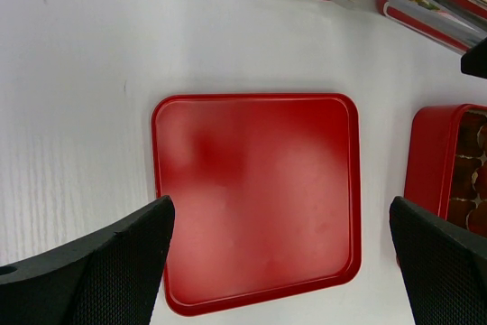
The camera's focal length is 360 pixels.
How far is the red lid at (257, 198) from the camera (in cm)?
32.9
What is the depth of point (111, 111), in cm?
27.2
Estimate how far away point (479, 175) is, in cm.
35.2
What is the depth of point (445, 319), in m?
0.100
